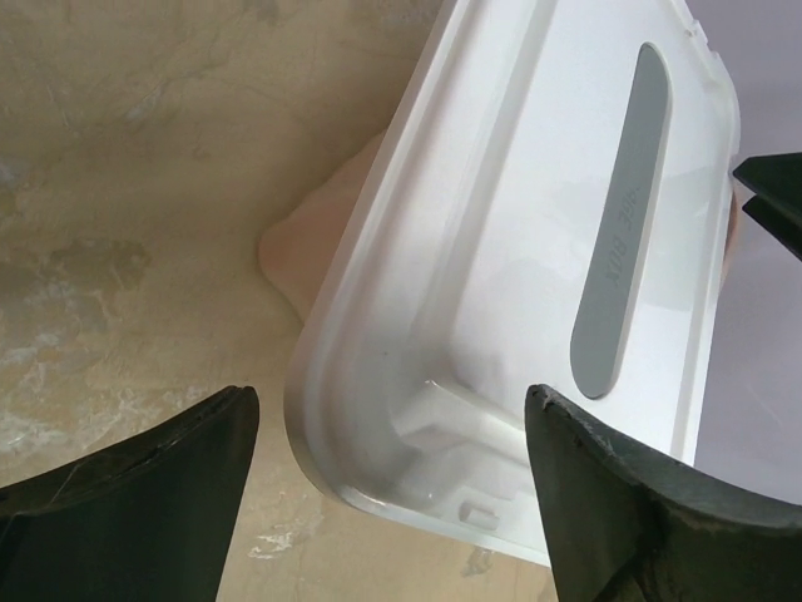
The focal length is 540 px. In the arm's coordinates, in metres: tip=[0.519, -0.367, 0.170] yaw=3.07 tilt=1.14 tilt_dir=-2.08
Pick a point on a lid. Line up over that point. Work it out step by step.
Lid: pixel (530, 251)
Where the gripper would land: (389, 397)
Error right in the image ≈ 0.049 m
Error up in the image ≈ 0.047 m
Image right, in the arm's axes = (cos(yaw), sin(yaw)) = (cos(3.07), sin(3.07)) = (-0.997, 0.072)
Image up, in the arm's axes = (-sin(yaw), cos(yaw)) = (-0.072, -0.997)
Move = error right * image right + error up * image up = 0.049 * (-0.997, 0.072) + 0.047 * (-0.072, -0.997) = (-0.052, -0.043) m
New position = tip + move = (0.519, -0.367) + (-0.052, -0.043) = (0.467, -0.410) m
Length of the move = sqrt((-0.052)^2 + (-0.043)^2) = 0.067 m
Lined up already (within 0.02 m)? 0.067 >= 0.02, so no
